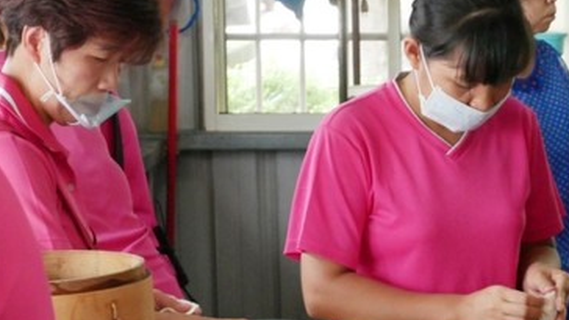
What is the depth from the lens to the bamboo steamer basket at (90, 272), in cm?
170.4
